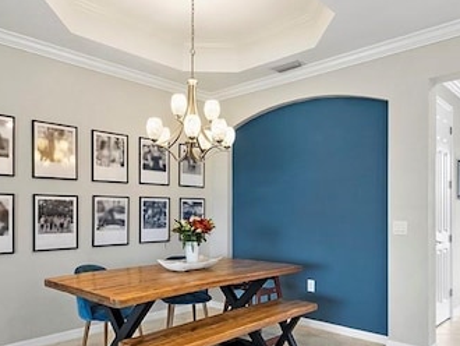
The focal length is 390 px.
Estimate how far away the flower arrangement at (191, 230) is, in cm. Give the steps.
Edges: (172, 229), (214, 229)
Actual span ≈ 34.8 cm
Apparent span = 214 - 172 = 42 px
Distance from the camera = focal length × actual span / apparent span = 390 × 34.8 / 42 = 323.1 cm
